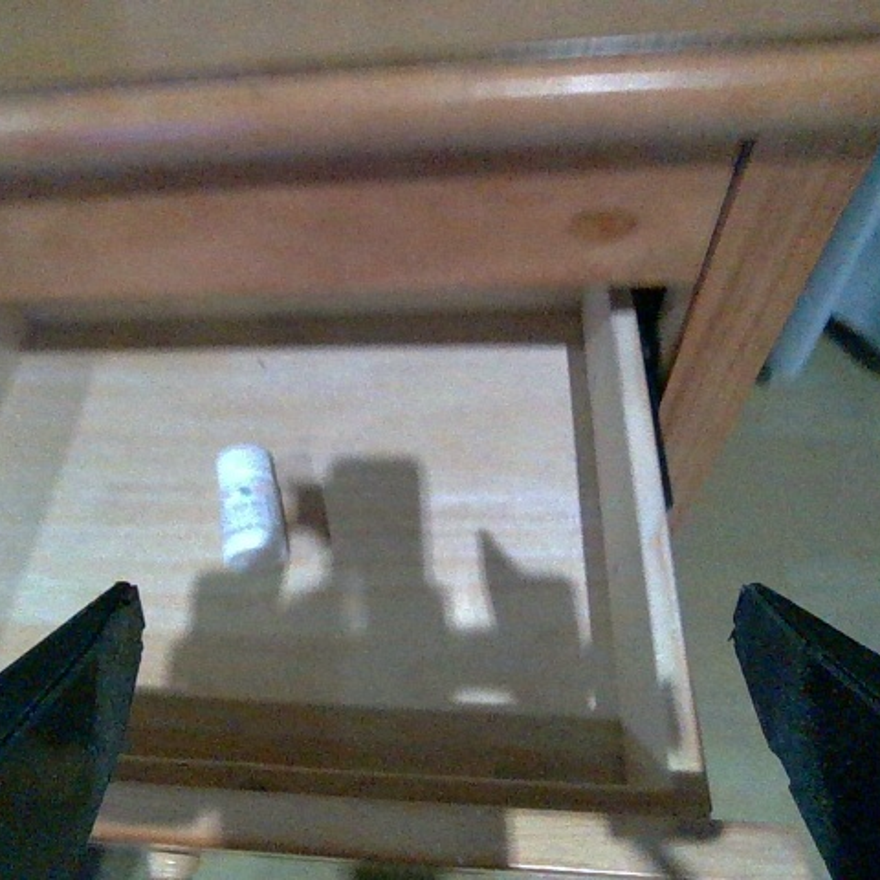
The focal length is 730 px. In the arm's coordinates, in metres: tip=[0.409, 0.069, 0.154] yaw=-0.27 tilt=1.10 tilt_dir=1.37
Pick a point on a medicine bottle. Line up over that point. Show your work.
Medicine bottle: at (250, 508)
Where the gripper would land: (456, 813)
Error right in the image ~ -0.084 m
Error up in the image ~ 0.115 m
Image right, in the arm's axes = (cos(yaw), sin(yaw)) = (cos(-0.27), sin(-0.27)) = (0.964, -0.267)
Image up, in the arm's axes = (-sin(yaw), cos(yaw)) = (0.267, 0.964)
Move = error right * image right + error up * image up = -0.084 * (0.964, -0.267) + 0.115 * (0.267, 0.964) = (-0.050, 0.133) m
Goal = tip + move = (0.409, 0.069) + (-0.050, 0.133) = (0.359, 0.202) m
Length of the move = sqrt((-0.050)**2 + 0.133**2) = 0.142 m
Lined up already (within 0.02 m)? 0.142 >= 0.02, so no
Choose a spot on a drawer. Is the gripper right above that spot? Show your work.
Drawer: at (622, 552)
Where the gripper would land: (456, 813)
Error right in the image ~ 0.070 m
Error up in the image ~ 0.087 m
Image right, in the arm's axes = (cos(yaw), sin(yaw)) = (cos(-0.27), sin(-0.27)) = (0.964, -0.267)
Image up, in the arm's axes = (-sin(yaw), cos(yaw)) = (0.267, 0.964)
Move = error right * image right + error up * image up = 0.070 * (0.964, -0.267) + 0.087 * (0.267, 0.964) = (0.091, 0.065) m
Goal = tip + move = (0.409, 0.069) + (0.091, 0.065) = (0.500, 0.134) m
Length of the move = sqrt(0.091**2 + 0.065**2) = 0.112 m
Lined up (within 0.02 m)? 0.112 >= 0.02, so no
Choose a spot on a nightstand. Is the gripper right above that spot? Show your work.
Nightstand: at (340, 220)
Where the gripper would land: (456, 813)
Error right in the image ~ -0.027 m
Error up in the image ~ 0.155 m
Image right, in the arm's axes = (cos(yaw), sin(yaw)) = (cos(-0.27), sin(-0.27)) = (0.964, -0.267)
Image up, in the arm's axes = (-sin(yaw), cos(yaw)) = (0.267, 0.964)
Move = error right * image right + error up * image up = -0.027 * (0.964, -0.267) + 0.155 * (0.267, 0.964) = (0.015, 0.157) m
Goal = tip + move = (0.409, 0.069) + (0.015, 0.157) = (0.424, 0.226) m
Length of the move = sqrt(0.015**2 + 0.157**2) = 0.158 m
Lined up (within 0.02 m)? 0.158 >= 0.02, so no
